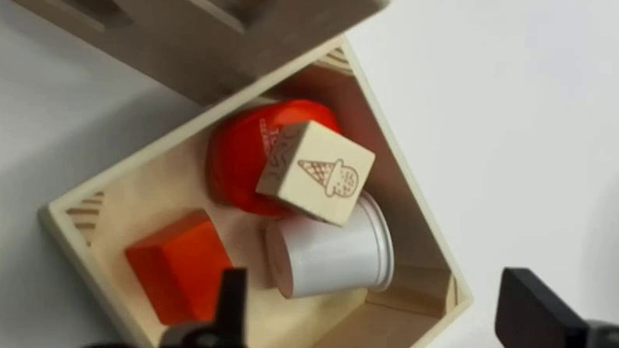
Vertical direction of the ice-cream stamp block near (x=331, y=176) from the white cylinder in the frame: up
If the white cylinder were picked up and set down at the orange block near (x=184, y=265), it would have traveled across the image to the left.
Left/right direction to push the ice-cream stamp block near (x=331, y=176) to the orange block near (x=184, y=265): left.
The vertical direction in the picture that takes the ice-cream stamp block near (x=331, y=176) to the orange block near (x=184, y=265) is down.
